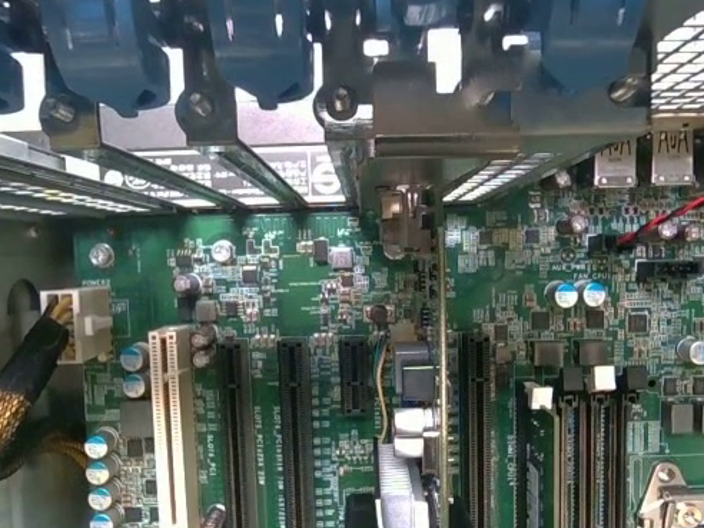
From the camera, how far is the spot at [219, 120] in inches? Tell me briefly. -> Close to 3.3 in.
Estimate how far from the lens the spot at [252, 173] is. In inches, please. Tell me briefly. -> About 4.6 in from the camera.
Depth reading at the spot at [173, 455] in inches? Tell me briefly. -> 7.2 in, roughly.
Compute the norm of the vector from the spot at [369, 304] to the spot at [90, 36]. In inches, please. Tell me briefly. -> Around 5.3 in, point to point.
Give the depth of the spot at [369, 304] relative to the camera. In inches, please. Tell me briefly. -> That's 7.6 in.
